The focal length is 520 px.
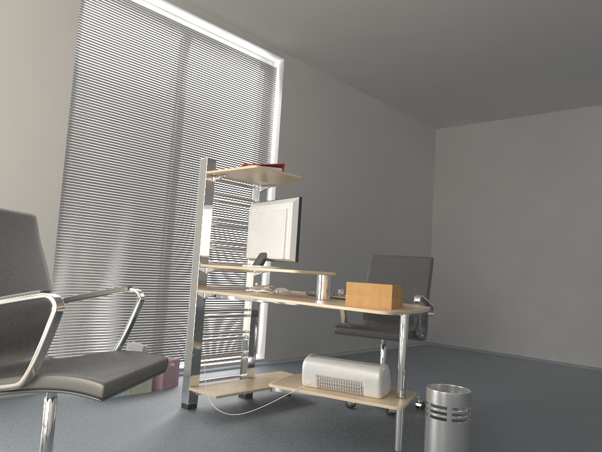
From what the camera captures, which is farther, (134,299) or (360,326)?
(134,299)

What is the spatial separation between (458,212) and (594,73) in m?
2.43

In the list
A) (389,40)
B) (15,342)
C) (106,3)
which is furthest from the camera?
(389,40)

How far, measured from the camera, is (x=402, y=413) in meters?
2.62

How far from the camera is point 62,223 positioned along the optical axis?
355 cm

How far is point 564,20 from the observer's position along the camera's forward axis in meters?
4.14

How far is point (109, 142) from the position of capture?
12.5 ft

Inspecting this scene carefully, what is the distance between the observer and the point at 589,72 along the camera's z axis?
510 cm

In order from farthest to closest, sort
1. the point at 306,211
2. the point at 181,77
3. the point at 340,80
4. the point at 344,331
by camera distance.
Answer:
the point at 340,80 > the point at 306,211 > the point at 181,77 > the point at 344,331

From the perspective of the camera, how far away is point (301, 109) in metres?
5.26

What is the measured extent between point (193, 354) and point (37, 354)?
179 cm

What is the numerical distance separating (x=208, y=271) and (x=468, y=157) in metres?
4.84

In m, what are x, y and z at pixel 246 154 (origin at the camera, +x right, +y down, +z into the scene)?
(-0.51, -0.66, 4.79)

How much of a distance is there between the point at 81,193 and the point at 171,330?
1.29 m

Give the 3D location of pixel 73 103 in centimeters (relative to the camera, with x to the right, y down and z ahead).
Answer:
(-158, -85, 362)

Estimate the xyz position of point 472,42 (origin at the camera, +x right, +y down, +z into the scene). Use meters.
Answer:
(1.52, -1.63, 4.61)

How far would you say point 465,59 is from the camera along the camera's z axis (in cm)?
498

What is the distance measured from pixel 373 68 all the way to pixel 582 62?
1953 mm

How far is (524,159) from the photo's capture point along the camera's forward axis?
651 cm

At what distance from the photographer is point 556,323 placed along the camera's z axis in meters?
6.06

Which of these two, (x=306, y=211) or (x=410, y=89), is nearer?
(x=306, y=211)

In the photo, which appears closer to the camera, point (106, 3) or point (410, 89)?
point (106, 3)

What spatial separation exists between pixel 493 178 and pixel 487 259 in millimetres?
1044
